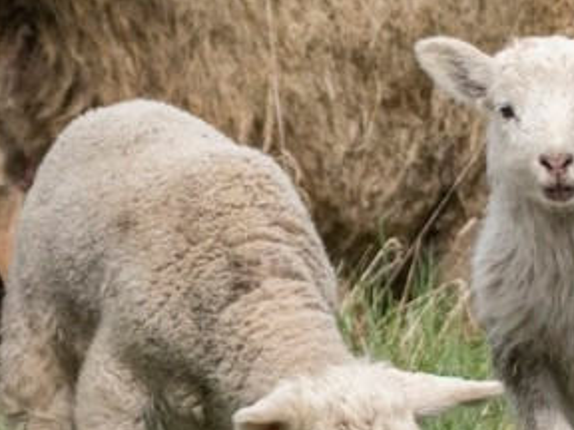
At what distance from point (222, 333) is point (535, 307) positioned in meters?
1.32

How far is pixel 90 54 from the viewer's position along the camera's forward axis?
16.5m

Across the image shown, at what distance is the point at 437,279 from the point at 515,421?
516cm

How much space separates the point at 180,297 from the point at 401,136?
19.5 feet

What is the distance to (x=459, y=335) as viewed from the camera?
1550cm

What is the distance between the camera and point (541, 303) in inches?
492

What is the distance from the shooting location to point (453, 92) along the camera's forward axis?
12.9 m

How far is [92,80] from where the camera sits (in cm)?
1650

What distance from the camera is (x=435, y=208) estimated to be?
58.0 feet

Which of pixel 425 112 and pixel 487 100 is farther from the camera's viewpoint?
pixel 425 112

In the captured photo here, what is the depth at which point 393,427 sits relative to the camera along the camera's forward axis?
35.2 ft

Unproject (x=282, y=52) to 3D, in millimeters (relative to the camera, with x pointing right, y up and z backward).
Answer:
(-17, 538, -16845)

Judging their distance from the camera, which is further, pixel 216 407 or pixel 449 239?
pixel 449 239

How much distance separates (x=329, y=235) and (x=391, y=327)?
210cm

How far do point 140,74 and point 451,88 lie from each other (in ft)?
12.3

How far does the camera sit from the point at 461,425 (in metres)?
13.8

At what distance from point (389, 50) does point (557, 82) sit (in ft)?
16.2

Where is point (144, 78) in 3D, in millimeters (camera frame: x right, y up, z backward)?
(-462, 443, -16514)

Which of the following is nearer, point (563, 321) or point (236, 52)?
point (563, 321)

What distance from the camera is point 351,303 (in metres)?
15.7

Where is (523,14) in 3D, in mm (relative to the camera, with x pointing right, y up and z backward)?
(823, 698, -17696)
